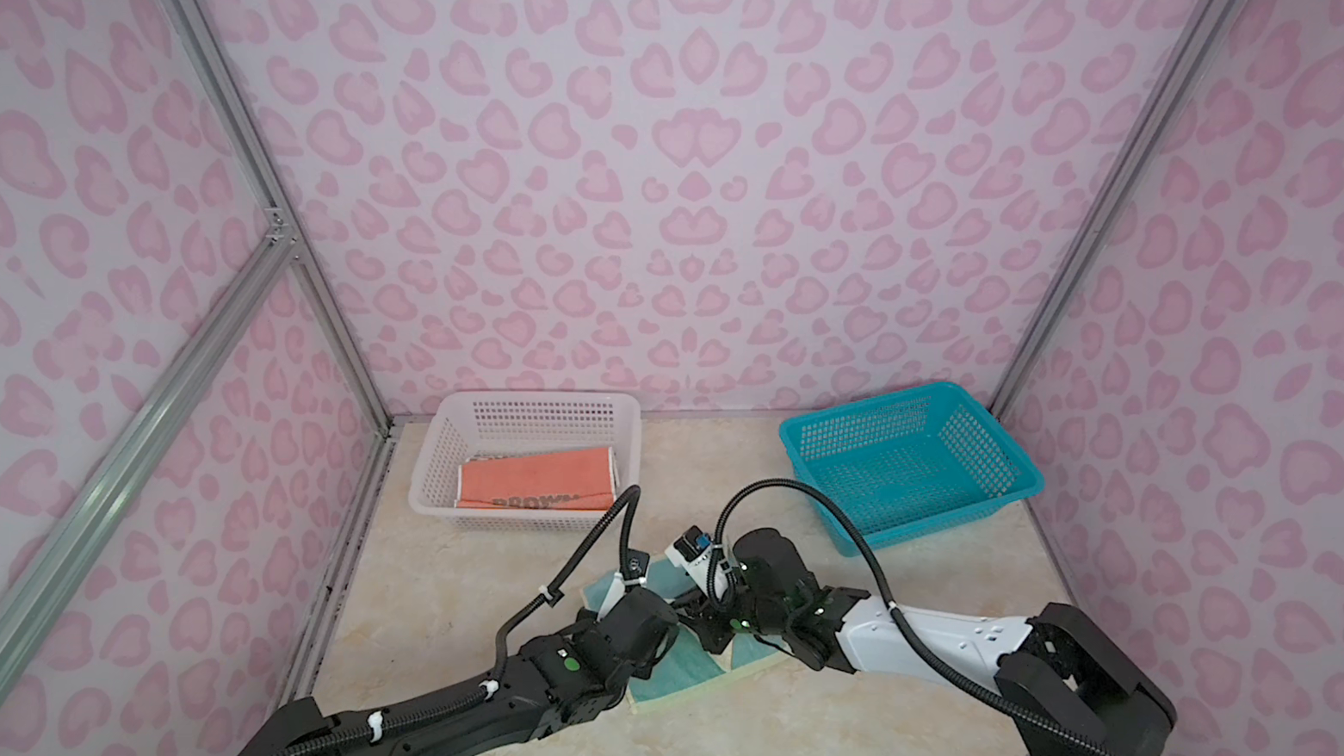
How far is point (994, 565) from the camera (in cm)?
102.2
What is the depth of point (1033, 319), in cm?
110.3
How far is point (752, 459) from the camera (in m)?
1.178
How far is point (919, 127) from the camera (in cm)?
87.7
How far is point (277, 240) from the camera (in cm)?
91.8
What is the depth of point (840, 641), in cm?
63.6
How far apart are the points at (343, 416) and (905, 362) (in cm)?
101.8
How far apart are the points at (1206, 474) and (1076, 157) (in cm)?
46.3
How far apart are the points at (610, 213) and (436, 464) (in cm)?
48.1
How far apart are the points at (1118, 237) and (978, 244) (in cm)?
18.7
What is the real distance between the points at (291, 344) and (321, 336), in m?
0.092
